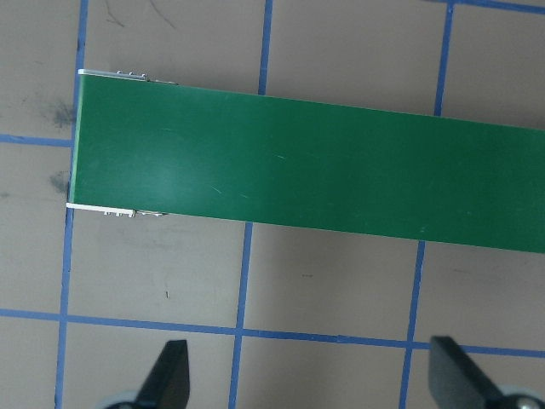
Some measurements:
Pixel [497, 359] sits 555 millimeters from the camera.
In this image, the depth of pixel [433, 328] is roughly 550 millimeters.
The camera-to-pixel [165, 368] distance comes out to 123 millimeters.
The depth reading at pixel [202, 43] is 521 millimeters.
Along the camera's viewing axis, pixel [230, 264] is 538 millimeters out.
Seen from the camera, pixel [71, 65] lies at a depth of 518 millimeters.
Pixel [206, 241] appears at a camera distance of 535 millimeters.
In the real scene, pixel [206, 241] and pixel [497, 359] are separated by 443 millimeters, point to point.
